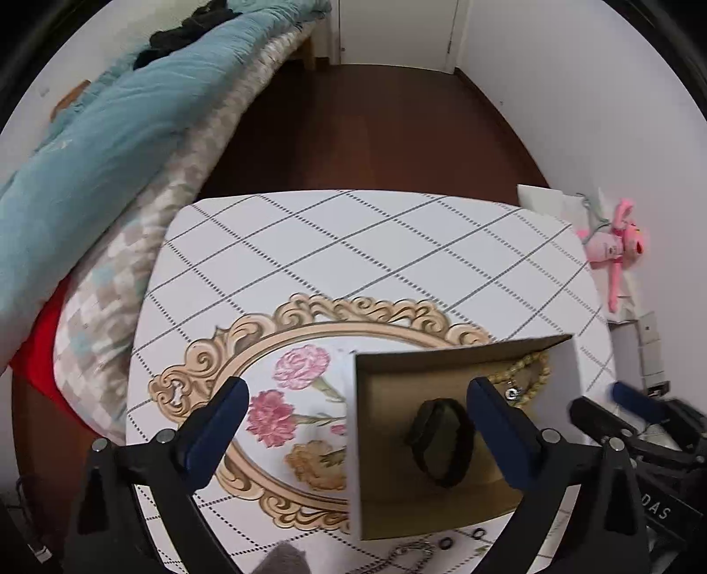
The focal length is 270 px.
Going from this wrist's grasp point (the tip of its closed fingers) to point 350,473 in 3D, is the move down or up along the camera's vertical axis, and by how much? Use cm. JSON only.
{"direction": "down", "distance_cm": 6.2}

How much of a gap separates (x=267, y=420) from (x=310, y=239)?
0.178 m

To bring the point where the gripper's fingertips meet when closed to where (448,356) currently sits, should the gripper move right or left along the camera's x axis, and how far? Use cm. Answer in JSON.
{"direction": "right", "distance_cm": 6.4}

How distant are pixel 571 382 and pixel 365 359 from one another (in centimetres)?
16.8

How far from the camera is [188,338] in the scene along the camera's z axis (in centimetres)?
22.6

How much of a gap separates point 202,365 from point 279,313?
0.299 feet

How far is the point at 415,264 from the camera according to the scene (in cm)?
26.0

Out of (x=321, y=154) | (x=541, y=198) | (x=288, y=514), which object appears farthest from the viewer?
(x=321, y=154)

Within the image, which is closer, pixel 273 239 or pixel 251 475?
pixel 251 475

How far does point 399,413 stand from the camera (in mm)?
205

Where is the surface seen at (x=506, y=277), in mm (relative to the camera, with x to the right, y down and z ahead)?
(161, -24, 258)

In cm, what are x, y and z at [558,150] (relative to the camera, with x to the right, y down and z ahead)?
(80.4, -59.5, 72.7)

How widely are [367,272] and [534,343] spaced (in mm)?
161

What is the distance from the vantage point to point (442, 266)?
260 mm

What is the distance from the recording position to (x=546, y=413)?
0.182 meters

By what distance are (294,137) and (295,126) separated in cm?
9.1

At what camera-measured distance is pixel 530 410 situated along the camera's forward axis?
0.658 ft

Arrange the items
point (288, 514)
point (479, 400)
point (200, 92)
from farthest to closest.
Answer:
point (200, 92) > point (288, 514) > point (479, 400)

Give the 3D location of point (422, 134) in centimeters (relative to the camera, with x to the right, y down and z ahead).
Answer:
(30.3, -76.2, 104.7)

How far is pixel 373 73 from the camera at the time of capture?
4.464 ft

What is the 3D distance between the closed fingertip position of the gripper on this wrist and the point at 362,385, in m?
0.089

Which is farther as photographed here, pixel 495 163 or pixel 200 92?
pixel 495 163

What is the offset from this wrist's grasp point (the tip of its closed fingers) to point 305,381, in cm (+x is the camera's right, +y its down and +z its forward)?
(-4.2, 3.3, 8.6)

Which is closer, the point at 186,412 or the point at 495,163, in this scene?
the point at 186,412

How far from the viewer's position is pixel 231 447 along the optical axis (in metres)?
0.191

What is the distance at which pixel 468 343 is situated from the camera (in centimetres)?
23.0

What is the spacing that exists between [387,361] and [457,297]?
0.112 metres
